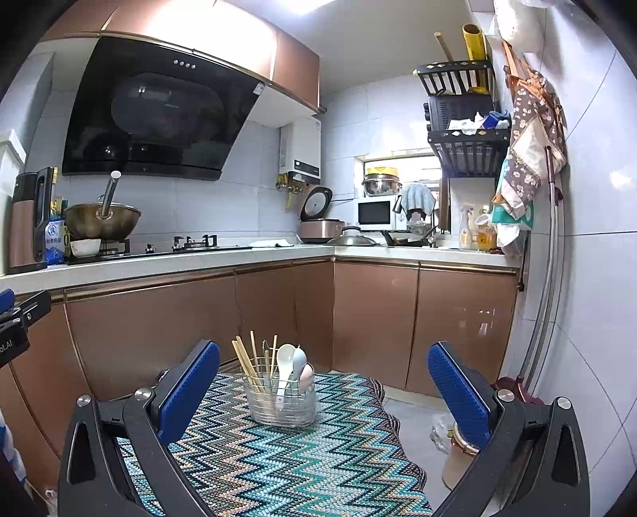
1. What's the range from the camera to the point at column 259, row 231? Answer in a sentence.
Along the camera's viewing axis, the point at column 259, row 231 is 156 centimeters out.
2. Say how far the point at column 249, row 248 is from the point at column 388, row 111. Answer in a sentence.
The real-world distance between the point at column 249, row 248 and the point at column 388, row 111 is approximately 149 centimeters.
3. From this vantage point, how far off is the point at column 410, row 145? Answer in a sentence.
The depth of the point at column 410, row 145 is 151 centimeters.
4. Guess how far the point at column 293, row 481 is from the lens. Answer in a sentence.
The range from the camera to the point at column 293, row 481 is 29 centimeters.
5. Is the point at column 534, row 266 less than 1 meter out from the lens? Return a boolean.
True
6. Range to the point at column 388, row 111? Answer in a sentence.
The point at column 388, row 111 sits 154 centimeters from the camera.
